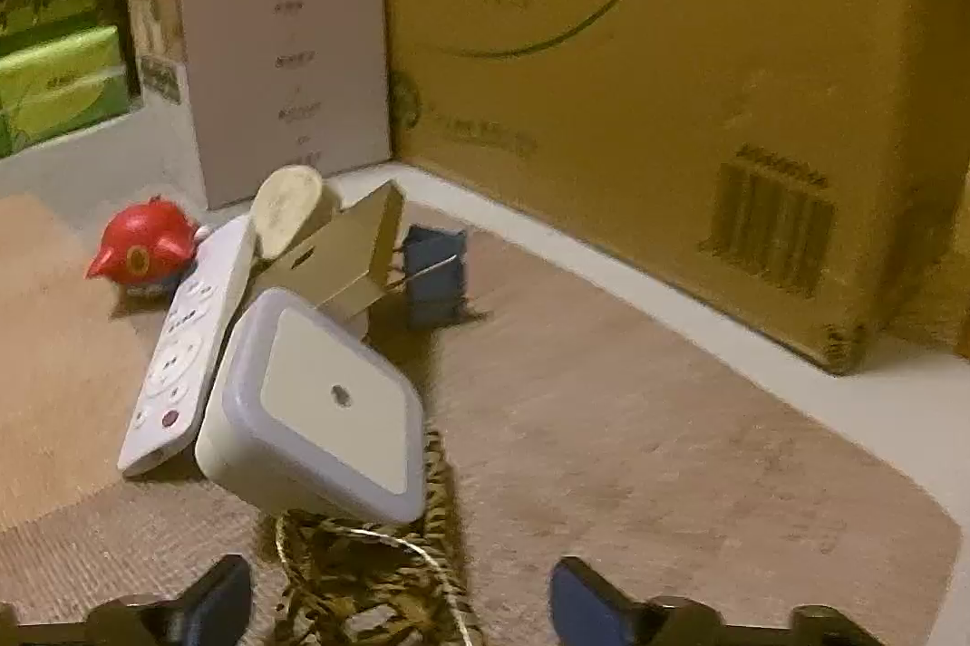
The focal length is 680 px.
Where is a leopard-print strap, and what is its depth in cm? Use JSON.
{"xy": [413, 592], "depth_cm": 16.8}
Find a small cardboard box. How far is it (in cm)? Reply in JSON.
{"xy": [257, 19], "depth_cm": 33.4}
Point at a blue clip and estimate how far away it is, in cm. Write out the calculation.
Location: (434, 255)
Endpoints: (433, 228), (433, 326)
Apparent size = 326 − 228 = 98 px
True size ≈ 4.1 cm
Depth = focal length × true size ÷ apparent size = 680 × 4.1 ÷ 98 = 28.4 cm
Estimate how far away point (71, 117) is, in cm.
56.4
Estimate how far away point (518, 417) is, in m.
0.235
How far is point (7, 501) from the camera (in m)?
0.212
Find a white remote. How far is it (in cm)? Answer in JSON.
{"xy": [162, 428], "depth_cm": 21.3}
